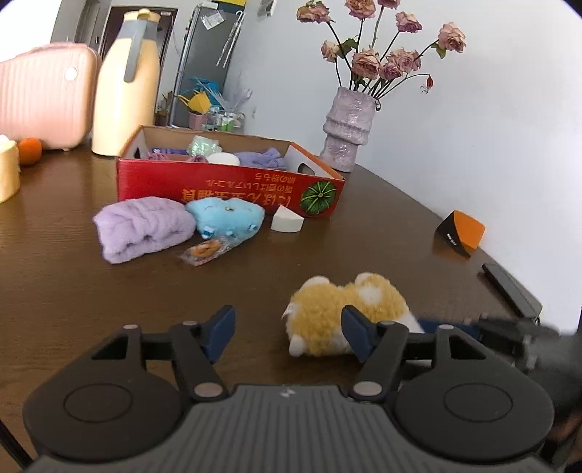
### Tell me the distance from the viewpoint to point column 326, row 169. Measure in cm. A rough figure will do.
46 centimeters

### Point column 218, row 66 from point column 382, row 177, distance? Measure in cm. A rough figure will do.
264 centimeters

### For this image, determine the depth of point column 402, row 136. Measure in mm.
798 millimeters

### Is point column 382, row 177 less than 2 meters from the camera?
yes

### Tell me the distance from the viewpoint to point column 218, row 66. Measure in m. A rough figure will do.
2.52 meters

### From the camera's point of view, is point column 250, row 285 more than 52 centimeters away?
no

